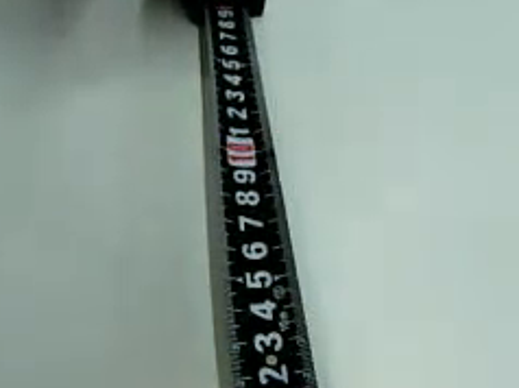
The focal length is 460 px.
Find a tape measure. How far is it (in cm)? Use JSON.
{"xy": [258, 277], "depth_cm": 13.9}
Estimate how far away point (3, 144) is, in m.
0.191
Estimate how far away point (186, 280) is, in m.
0.152
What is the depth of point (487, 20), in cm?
23.5
